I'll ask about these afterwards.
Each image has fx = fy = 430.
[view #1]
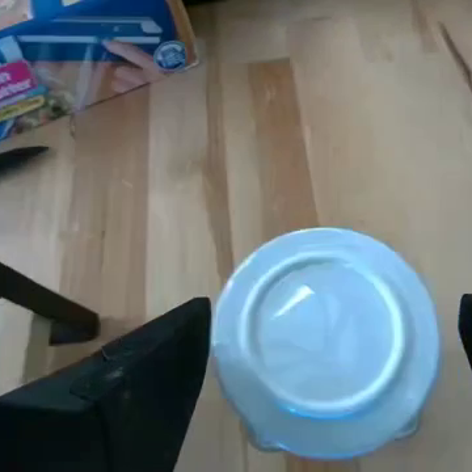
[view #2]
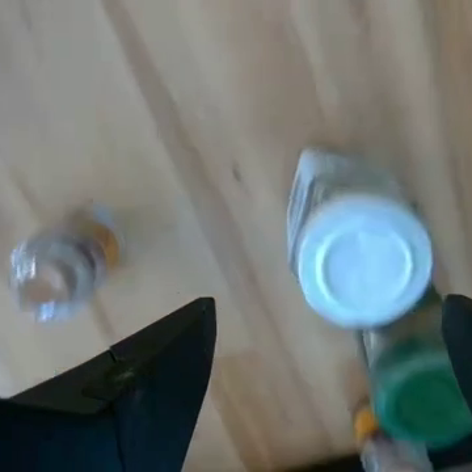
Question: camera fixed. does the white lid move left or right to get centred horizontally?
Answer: left

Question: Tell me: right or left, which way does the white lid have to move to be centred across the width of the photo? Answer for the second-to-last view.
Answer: left

